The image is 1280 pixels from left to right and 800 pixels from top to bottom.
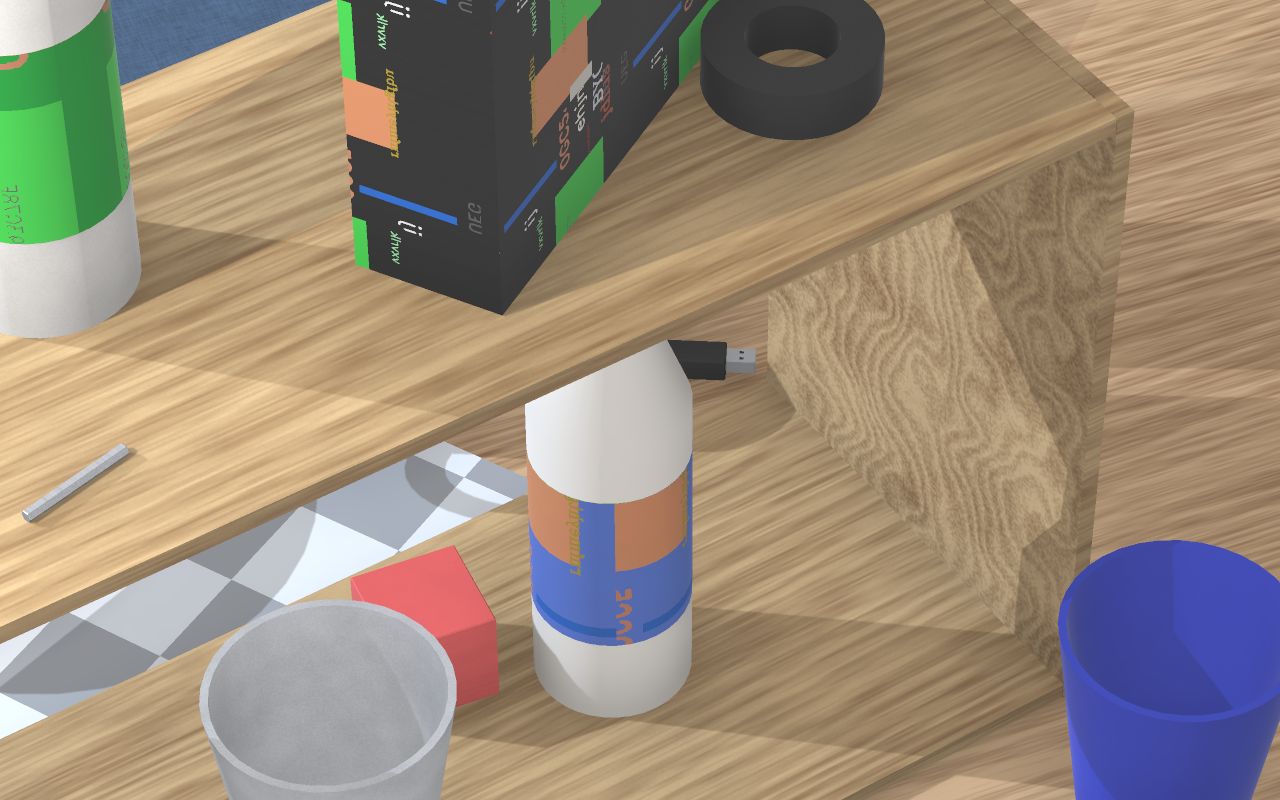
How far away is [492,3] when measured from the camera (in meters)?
1.257

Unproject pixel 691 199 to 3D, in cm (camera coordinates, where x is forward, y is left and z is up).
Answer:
(138.4, -1.7, 6.5)

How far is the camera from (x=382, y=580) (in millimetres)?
1592

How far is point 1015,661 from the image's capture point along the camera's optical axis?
1.617 meters

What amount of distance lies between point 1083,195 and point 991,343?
0.370ft

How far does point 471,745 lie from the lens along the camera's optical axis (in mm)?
1589

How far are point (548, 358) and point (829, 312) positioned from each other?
1.110 ft

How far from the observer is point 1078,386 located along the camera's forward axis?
4.942ft

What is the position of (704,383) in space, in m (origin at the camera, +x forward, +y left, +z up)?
(1.738, -0.026, 0.007)

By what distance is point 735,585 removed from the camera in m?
1.646

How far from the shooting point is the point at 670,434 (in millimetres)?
1508

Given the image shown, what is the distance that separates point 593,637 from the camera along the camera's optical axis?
61.74 inches

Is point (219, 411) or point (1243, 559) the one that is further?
point (1243, 559)

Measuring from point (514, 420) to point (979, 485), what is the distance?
0.216 m

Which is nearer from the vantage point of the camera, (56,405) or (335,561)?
(56,405)

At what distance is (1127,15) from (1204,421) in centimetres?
25.7

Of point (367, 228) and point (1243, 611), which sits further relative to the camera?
point (1243, 611)

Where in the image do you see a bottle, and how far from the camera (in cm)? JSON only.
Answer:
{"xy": [613, 535], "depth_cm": 152.9}
